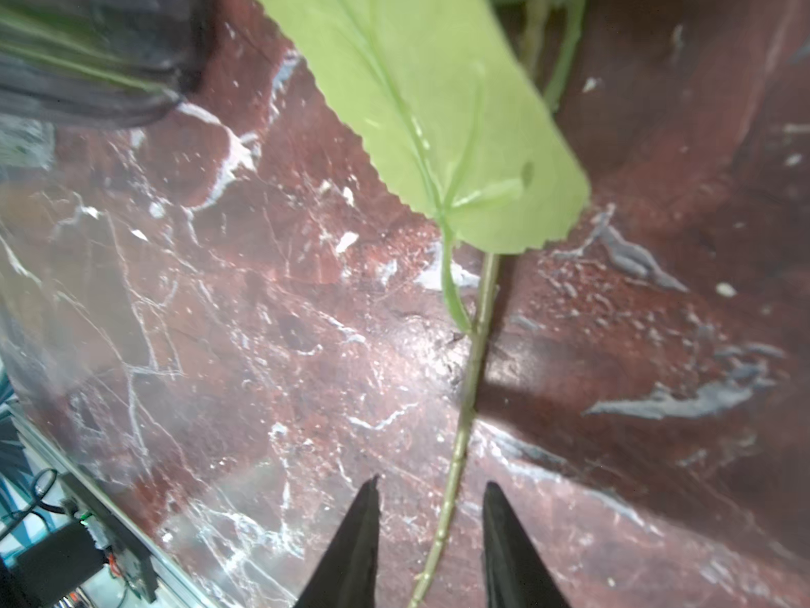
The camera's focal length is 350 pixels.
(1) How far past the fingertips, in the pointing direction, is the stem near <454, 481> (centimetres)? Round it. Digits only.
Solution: 2
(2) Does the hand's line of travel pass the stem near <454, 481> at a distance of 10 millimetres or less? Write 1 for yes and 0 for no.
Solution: 0
